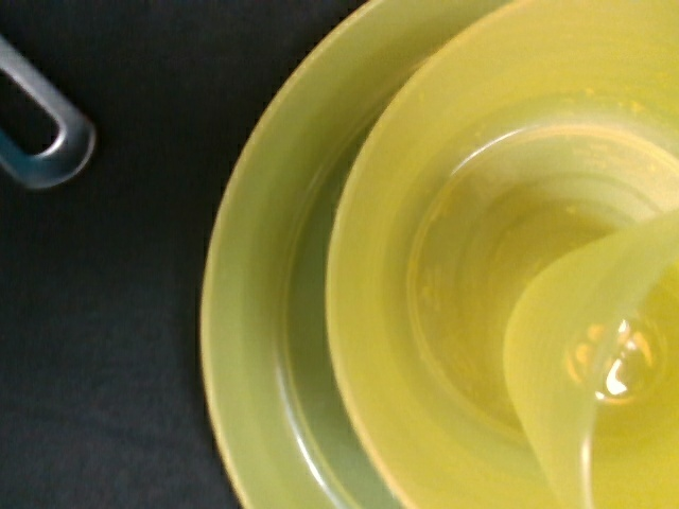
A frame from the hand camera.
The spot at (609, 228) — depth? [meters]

Close to 0.166 m.

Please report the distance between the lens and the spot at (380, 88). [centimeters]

Approximately 16.7 cm.

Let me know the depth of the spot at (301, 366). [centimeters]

The spot at (301, 366) sits about 17.1 cm away.

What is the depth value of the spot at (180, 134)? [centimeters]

The spot at (180, 134) sits about 17.2 cm away.

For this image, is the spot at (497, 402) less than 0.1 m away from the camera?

No

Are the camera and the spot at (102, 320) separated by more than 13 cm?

Yes

